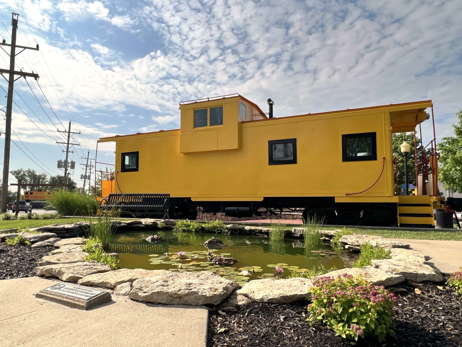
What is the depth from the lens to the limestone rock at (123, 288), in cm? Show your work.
Edges: (114, 289), (131, 289)
Physical size across the line of sight ≈ 15.2 cm
Size in the image = 131 - 114 = 17 px
Focal length ≈ 280 px
Depth = focal length · physical size / size in the image = 280 · 15.2 / 17 = 250.4 cm
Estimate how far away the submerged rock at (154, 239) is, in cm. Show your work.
Edges: (146, 240), (161, 236)
Physical size across the line of sight ≈ 33.7 cm
Size in the image = √((161 - 146)² + (240 - 236)²) = 16 px
Depth = focal length · physical size / size in the image = 280 · 33.7 / 16 = 589.8 cm
